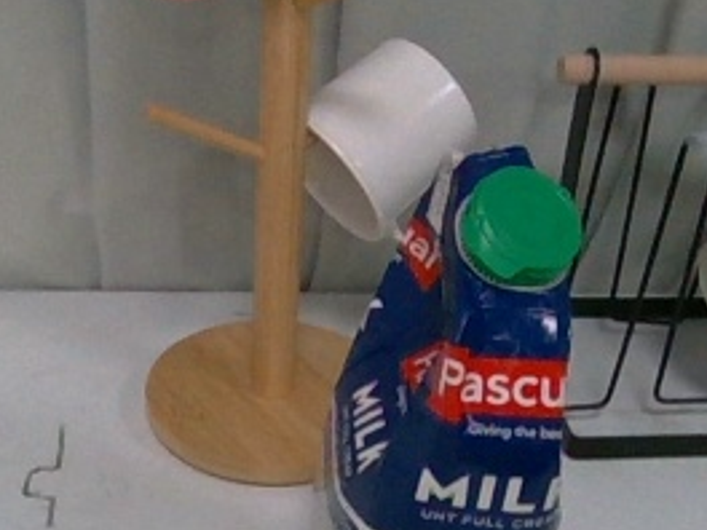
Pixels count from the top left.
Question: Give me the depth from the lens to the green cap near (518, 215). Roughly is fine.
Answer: 28cm or so.

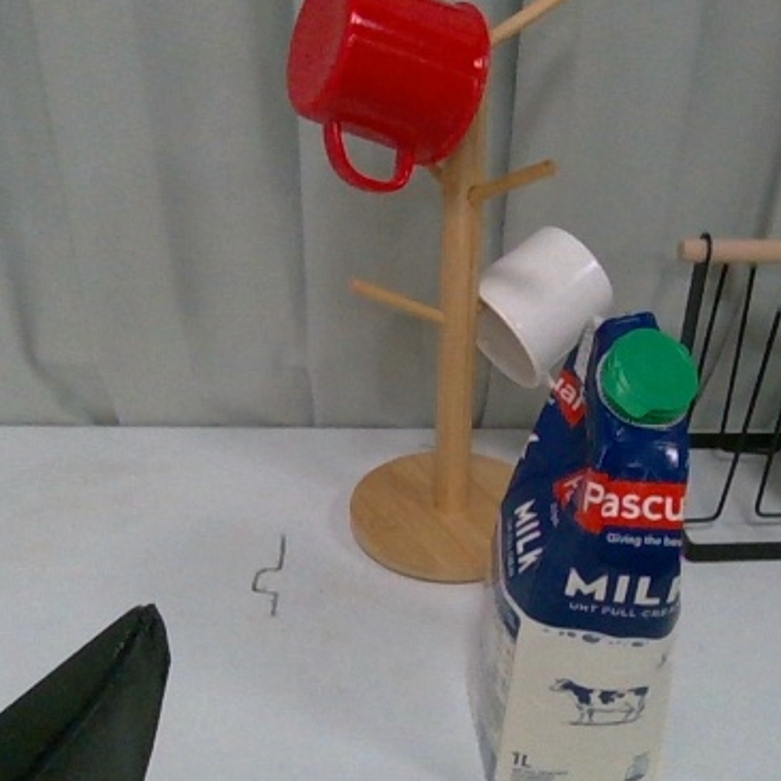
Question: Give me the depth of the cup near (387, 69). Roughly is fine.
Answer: 36cm or so.

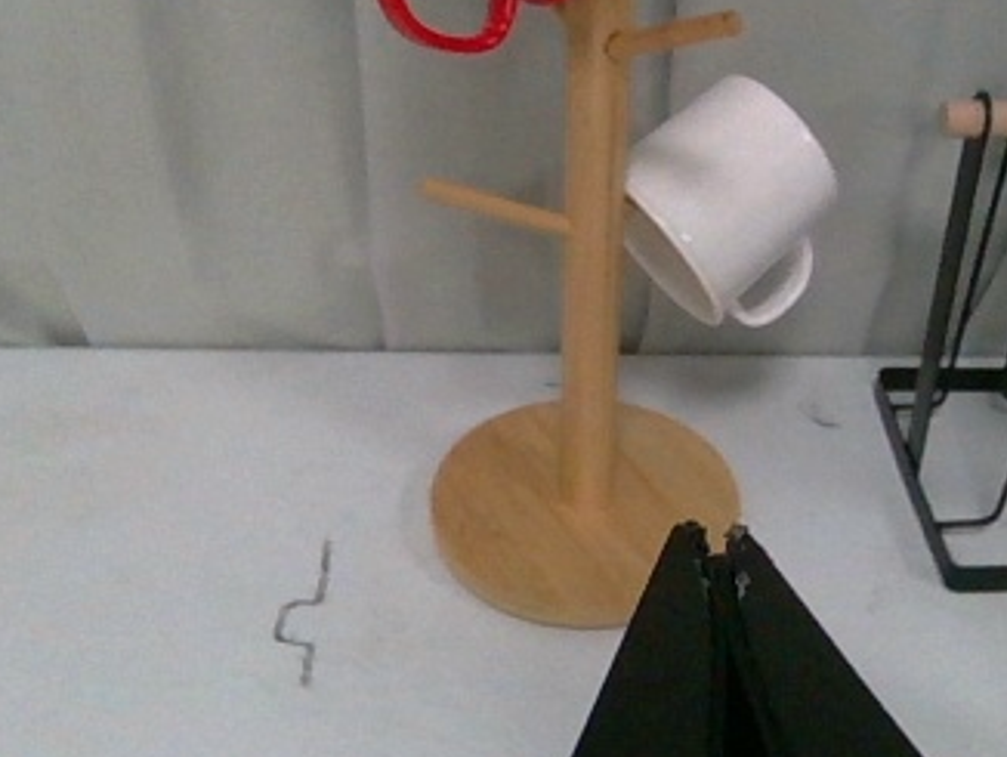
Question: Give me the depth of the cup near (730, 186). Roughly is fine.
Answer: 43cm or so.

